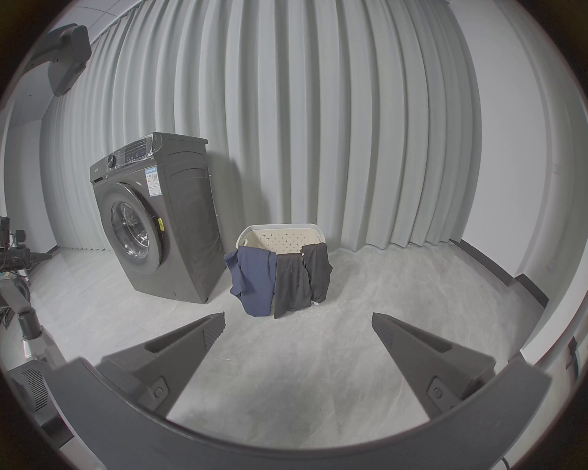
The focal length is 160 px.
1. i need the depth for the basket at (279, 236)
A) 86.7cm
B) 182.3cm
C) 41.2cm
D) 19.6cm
A)
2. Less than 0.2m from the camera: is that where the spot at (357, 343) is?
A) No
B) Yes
A)
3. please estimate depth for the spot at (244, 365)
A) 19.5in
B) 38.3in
A)
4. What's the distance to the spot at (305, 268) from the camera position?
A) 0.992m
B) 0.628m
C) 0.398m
B)
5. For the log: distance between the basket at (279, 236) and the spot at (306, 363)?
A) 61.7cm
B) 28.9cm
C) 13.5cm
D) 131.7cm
A)
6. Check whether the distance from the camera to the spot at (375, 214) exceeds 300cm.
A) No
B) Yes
A)
